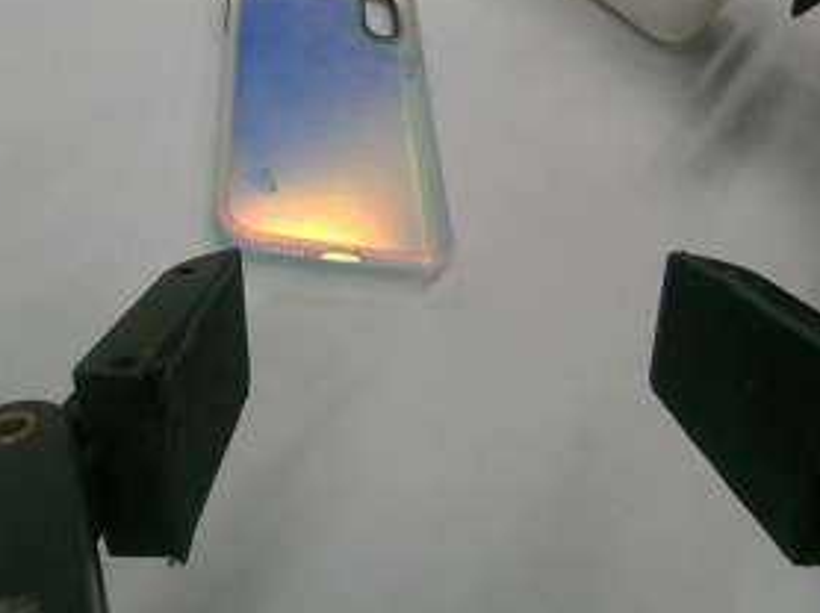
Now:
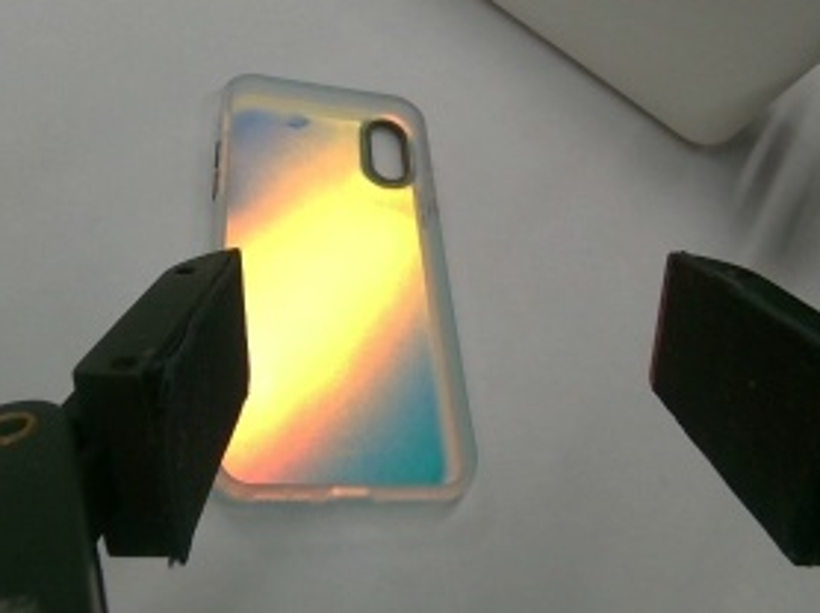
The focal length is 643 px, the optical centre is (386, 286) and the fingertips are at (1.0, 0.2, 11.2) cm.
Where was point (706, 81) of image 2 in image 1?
out of view
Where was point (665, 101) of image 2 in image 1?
out of view
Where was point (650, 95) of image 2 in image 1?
out of view
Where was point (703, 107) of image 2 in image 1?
[665, 3]
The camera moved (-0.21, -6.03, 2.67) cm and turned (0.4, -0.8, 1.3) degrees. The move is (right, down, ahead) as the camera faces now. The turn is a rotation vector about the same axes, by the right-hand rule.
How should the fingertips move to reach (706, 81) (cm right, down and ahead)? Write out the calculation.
Match in image 1: out of view, so can't triangulate
Depth ≈ 27.3 cm
Right of the camera = (x - centre x) · depth / focal length = (706 - 386) · 27.3 / 643 = 13.6 cm
Down from the camera = (y - centre y) · depth / focal length = (81 - 286) · 27.3 / 643 = -8.7 cm
Offset = (right, down, depth) - fingertips = (13.6, -8.7, 27.3) - (1.0, 0.2, 11.2) = (12.6, -8.9, 16.1) cm
Between the fingers? no
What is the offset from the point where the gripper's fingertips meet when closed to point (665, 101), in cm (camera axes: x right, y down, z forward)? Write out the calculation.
Match in image 1: out of view, so can't triangulate
Depth ≈ 29.0 cm
Right of the camera = (x - centre x) · depth / focal length = (665 - 386) · 29.0 / 643 = 12.6 cm
Down from the camera = (y - centre y) · depth / focal length = (101 - 286) · 29.0 / 643 = -8.3 cm
Offset = (right, down, depth) - fingertips = (12.6, -8.3, 29.0) - (1.0, 0.2, 11.2) = (11.6, -8.5, 17.8) cm
Between the fingers? no
